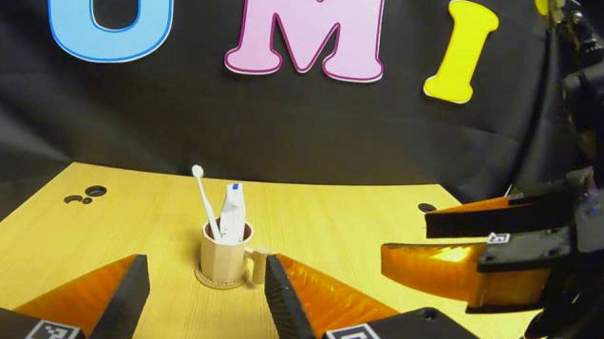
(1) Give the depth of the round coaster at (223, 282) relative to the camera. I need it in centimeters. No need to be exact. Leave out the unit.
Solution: 45
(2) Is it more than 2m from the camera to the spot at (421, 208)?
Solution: no
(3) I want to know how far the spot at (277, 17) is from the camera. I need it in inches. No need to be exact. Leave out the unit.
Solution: 21
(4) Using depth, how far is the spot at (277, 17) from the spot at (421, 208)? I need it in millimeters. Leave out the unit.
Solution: 656
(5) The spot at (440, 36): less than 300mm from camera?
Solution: no
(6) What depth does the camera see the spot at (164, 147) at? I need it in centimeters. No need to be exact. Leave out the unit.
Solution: 67
